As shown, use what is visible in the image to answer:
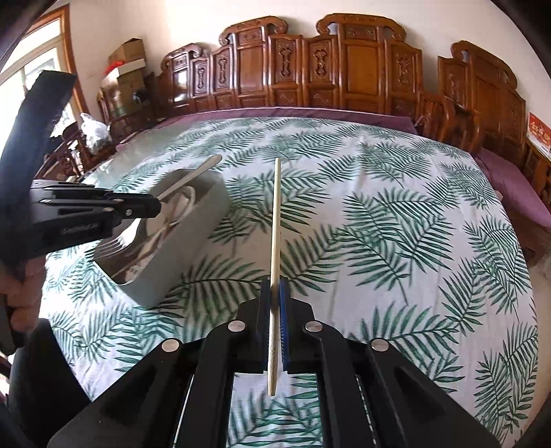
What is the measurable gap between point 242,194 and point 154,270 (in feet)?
0.607

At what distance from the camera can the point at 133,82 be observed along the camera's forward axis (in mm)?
1241

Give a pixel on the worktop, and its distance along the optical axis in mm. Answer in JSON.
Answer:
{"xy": [396, 224], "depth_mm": 251}

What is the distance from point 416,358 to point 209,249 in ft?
0.867

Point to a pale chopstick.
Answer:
(276, 221)

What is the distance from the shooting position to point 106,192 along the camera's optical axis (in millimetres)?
145

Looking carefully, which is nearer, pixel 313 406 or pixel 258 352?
pixel 258 352

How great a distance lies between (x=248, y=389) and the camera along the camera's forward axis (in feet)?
0.473

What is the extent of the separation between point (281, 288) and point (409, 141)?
0.542 m

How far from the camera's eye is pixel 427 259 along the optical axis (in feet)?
0.679

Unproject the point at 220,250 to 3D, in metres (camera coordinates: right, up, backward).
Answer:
(-0.066, -0.022, -0.257)

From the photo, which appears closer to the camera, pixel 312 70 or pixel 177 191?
pixel 177 191

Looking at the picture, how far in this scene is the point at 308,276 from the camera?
0.716 feet

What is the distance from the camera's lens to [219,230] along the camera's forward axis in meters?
0.284

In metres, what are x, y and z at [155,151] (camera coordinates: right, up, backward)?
(-0.389, 0.268, -0.582)

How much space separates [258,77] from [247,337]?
1.451 meters

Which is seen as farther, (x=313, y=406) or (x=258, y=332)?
(x=313, y=406)

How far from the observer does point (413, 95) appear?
0.773 metres

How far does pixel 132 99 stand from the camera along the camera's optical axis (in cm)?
129.0
